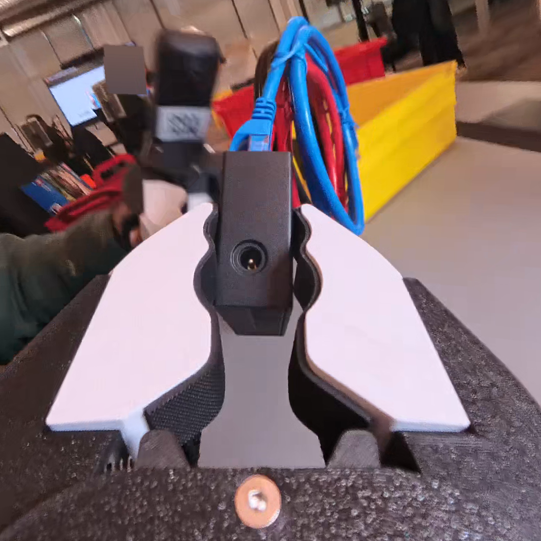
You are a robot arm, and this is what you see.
the spot at (301,208) camera distance	12.0 centimeters
depth at the spot at (197,352)	7.6 centimeters
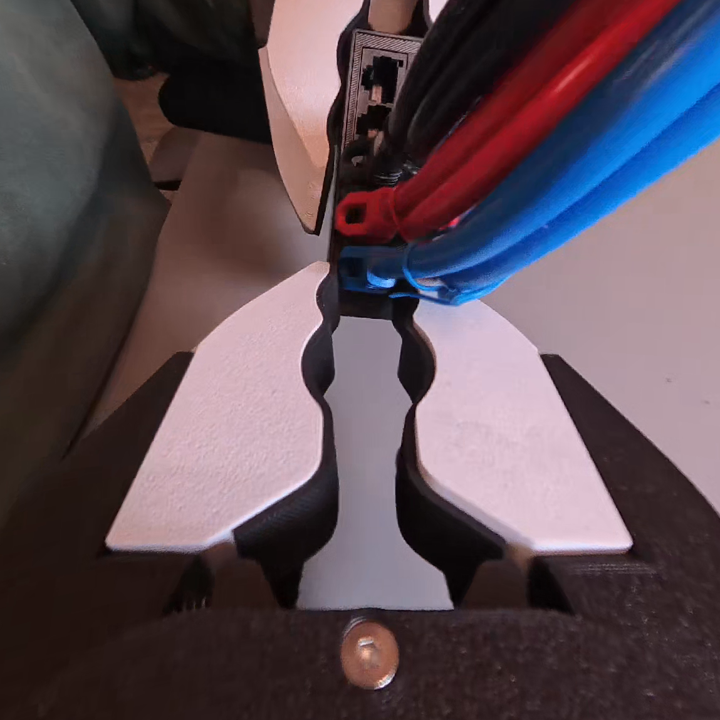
the spot at (442,121) camera distance	8.4 centimeters
depth at the spot at (24,569)	6.5 centimeters
